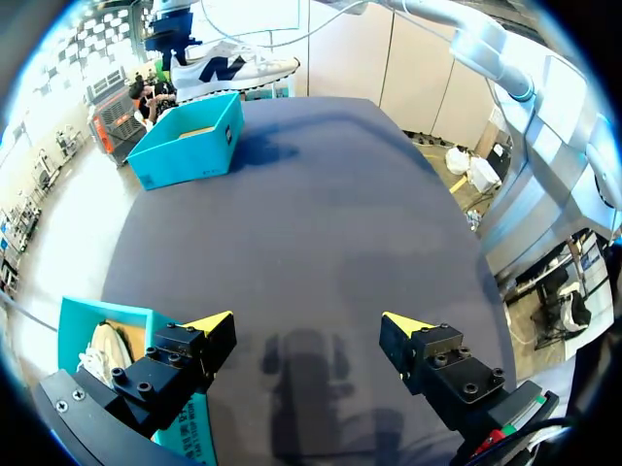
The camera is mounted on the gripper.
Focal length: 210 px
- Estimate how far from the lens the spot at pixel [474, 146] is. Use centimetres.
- 205.3 centimetres
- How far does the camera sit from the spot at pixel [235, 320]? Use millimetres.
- 308 millimetres
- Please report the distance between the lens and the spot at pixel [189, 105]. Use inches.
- 23.2 inches
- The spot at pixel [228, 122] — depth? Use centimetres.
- 50.8 centimetres
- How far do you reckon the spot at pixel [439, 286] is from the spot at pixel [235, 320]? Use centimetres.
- 38.7 centimetres
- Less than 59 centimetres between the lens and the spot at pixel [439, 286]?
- Yes
